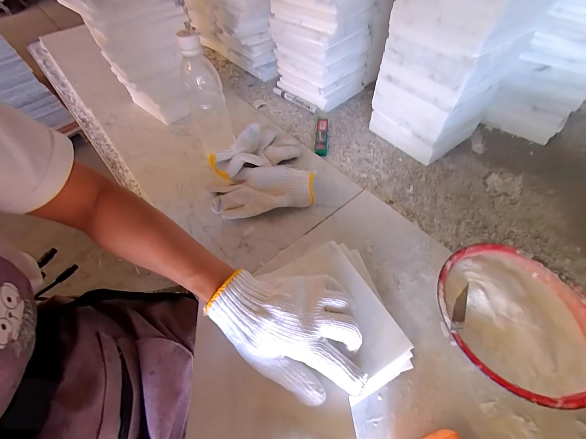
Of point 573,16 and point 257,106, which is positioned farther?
point 257,106

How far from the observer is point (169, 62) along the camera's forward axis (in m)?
0.536

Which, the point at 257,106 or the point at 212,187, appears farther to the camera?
the point at 257,106

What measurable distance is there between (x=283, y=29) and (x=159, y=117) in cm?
33.5

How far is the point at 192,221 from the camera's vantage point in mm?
424

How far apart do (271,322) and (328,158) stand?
36.9 cm

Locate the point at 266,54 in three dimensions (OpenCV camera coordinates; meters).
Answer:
(-0.069, -0.429, 0.661)

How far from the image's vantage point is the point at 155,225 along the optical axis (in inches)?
11.26

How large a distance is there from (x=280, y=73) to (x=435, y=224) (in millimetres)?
511

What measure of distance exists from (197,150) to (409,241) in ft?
1.451

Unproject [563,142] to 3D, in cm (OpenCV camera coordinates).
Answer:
(55.5, -15.8, 52.4)

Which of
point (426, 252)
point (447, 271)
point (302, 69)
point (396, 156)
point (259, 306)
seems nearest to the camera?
point (259, 306)

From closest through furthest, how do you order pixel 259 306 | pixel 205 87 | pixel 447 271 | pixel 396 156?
pixel 259 306, pixel 447 271, pixel 205 87, pixel 396 156

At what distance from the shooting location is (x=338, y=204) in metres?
0.434

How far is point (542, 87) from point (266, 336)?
651mm

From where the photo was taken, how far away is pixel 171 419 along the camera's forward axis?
1.002 feet

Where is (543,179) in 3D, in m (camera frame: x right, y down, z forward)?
(0.466, -0.074, 0.474)

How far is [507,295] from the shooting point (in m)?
0.300

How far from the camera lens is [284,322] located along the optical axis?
23.4 cm

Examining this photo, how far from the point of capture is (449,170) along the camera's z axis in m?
0.488

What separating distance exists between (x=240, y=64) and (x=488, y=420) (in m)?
0.892

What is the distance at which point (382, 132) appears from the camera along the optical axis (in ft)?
1.800

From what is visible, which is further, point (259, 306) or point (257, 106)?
point (257, 106)
